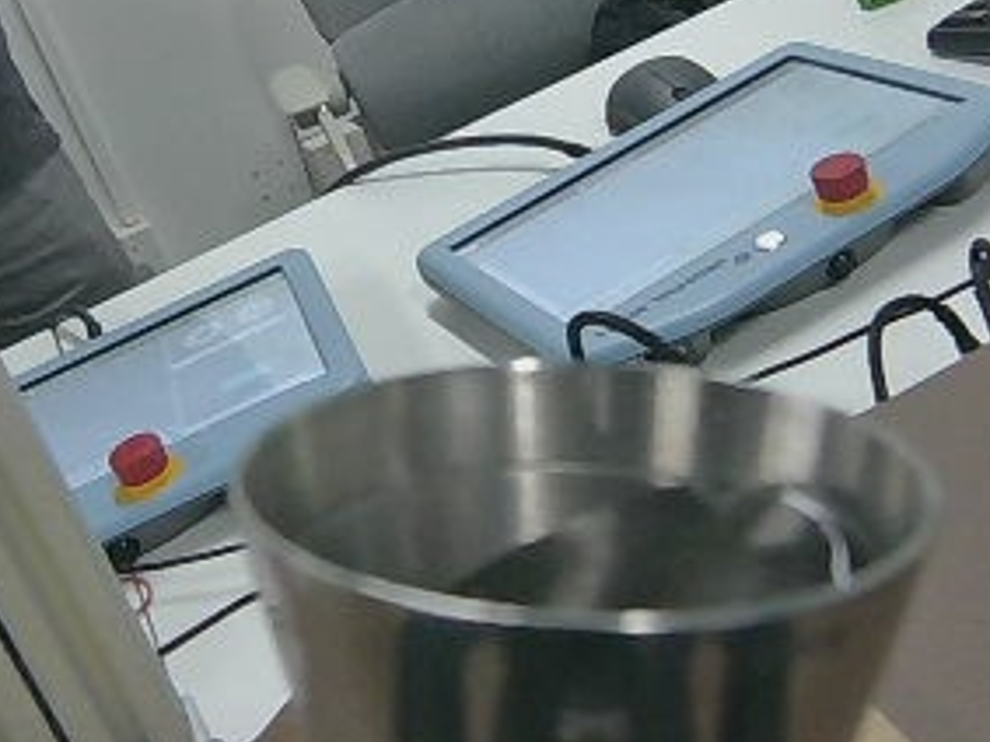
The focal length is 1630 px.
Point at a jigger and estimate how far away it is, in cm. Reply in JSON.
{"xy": [652, 649], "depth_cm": 17.9}
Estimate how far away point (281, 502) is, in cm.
24.5
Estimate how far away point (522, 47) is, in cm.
208.0
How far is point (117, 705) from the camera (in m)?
0.454
